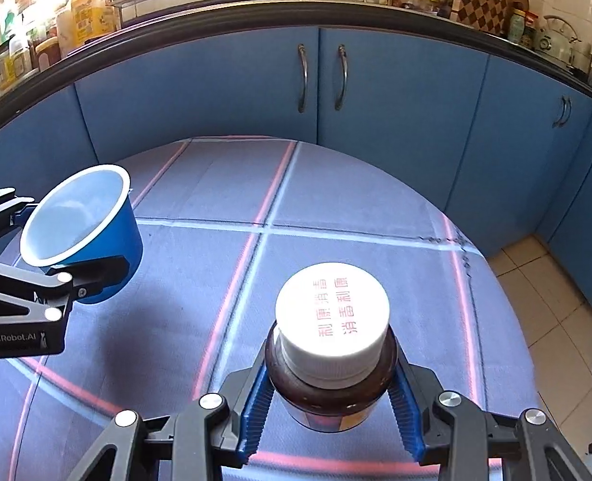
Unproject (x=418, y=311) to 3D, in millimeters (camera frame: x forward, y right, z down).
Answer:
(177, 80, 46)

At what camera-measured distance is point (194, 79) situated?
0.367m

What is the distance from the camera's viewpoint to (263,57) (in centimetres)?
37.4

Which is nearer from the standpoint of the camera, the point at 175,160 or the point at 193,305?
the point at 193,305

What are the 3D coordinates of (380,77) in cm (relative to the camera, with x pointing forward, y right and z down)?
(43.8, 13.6, -28.3)

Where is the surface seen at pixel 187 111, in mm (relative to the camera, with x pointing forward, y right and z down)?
(396, -167, -195)

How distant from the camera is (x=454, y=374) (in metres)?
0.143

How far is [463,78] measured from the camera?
46.3 centimetres

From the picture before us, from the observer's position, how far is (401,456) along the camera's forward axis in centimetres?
11.4

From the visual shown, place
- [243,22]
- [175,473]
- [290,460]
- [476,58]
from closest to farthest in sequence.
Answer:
[175,473]
[290,460]
[243,22]
[476,58]

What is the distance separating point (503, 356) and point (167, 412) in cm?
21.1

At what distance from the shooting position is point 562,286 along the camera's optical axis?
33.72 inches

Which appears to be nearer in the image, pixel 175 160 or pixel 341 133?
pixel 175 160

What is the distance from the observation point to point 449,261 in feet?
0.673

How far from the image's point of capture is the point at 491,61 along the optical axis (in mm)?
437

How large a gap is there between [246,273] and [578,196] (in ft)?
4.243

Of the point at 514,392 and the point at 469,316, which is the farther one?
the point at 469,316

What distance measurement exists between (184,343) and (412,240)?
0.184m

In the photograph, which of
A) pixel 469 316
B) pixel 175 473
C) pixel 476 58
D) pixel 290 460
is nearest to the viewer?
pixel 175 473

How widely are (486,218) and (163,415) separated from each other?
0.975 m

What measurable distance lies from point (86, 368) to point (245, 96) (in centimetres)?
40.2

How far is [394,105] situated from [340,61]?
141mm

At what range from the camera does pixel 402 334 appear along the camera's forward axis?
0.545 feet
